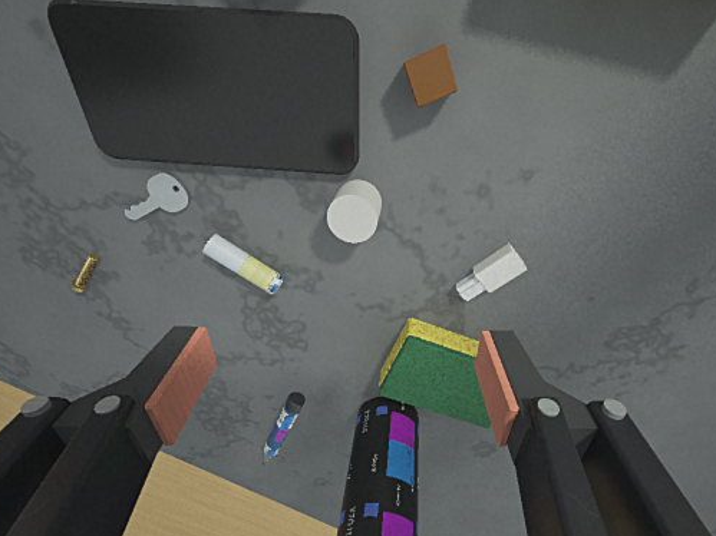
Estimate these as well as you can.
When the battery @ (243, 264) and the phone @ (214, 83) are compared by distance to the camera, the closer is the phone.
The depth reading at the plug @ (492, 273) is 211 mm.
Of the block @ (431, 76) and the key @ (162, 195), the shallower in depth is the block.
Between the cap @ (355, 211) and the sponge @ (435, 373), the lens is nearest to the cap.
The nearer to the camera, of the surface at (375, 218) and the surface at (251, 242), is the surface at (375, 218).
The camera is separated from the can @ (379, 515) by 209 mm.
